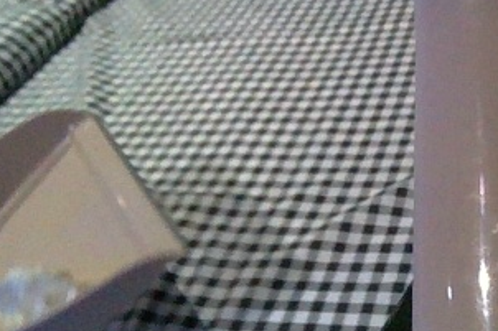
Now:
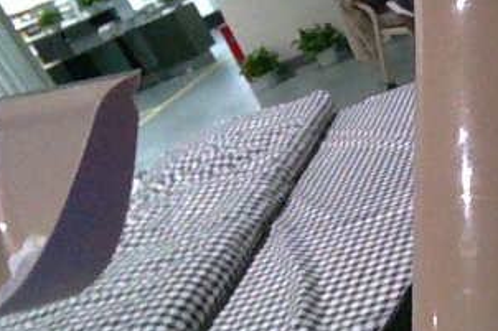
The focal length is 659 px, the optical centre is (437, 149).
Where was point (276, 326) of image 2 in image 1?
hidden
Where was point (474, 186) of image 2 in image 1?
moved
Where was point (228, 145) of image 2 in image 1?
out of view
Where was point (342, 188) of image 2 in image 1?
out of view
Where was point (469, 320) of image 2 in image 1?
moved
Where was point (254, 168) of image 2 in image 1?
out of view
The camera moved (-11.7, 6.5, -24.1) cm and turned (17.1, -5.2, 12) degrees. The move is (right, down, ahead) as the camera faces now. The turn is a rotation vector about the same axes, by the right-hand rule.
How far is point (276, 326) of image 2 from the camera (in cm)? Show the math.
Match in image 1: hidden, so can't triangulate
Estimated depth ≈ 95.4 cm
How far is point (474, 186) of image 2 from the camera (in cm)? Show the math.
Match in image 1: it moved, so can't triangulate
Estimated depth ≈ 7.2 cm
